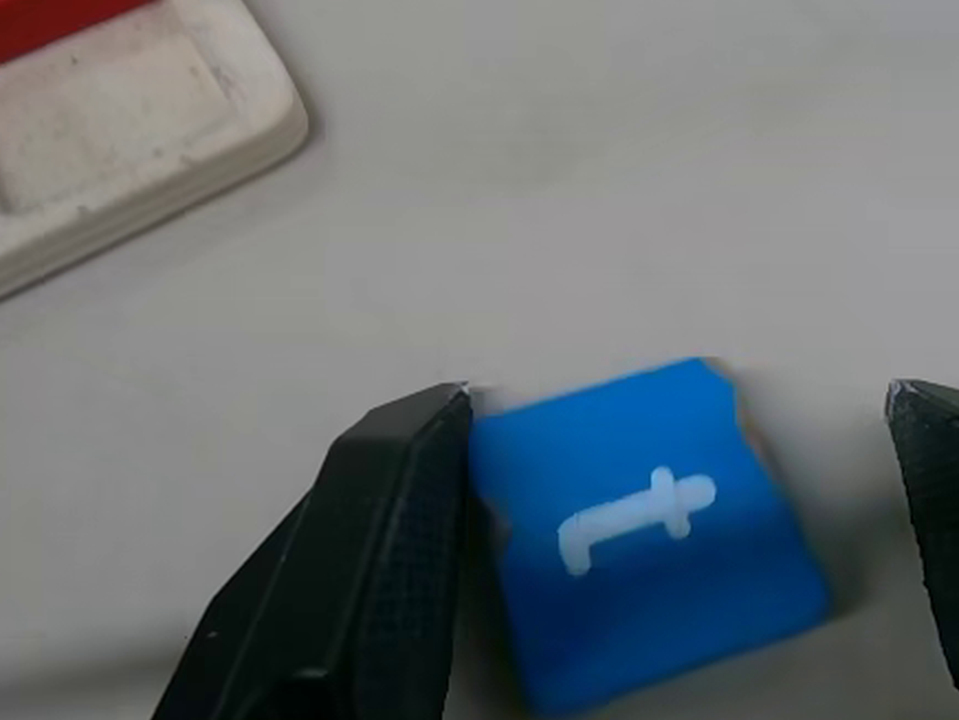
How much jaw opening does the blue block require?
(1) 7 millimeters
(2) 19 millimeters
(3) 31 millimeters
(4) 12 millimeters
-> (3)
